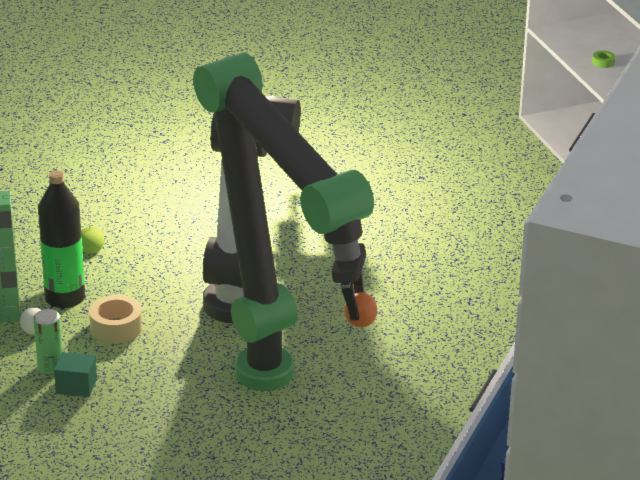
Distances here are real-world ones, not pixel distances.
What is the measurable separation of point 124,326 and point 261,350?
0.327 metres

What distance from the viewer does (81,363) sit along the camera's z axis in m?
4.025

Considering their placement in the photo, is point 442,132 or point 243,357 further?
point 442,132

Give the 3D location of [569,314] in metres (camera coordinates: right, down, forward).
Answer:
(0.400, 0.119, 3.190)

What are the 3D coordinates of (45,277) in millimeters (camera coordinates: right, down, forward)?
(-588, 80, 4271)

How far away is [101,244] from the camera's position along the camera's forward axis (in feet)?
14.609

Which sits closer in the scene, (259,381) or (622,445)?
(622,445)

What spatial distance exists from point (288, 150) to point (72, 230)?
72.0cm

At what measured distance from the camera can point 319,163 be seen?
3.638m

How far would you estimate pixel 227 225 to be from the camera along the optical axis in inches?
164.74

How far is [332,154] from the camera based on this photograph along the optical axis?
15.914 feet

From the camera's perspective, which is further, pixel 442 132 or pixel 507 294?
pixel 442 132

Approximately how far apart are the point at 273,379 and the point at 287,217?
662mm

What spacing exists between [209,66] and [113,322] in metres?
0.663

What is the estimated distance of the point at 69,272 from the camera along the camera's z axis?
424.8 centimetres

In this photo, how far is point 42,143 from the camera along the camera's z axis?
4880 mm

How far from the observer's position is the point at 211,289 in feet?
14.097
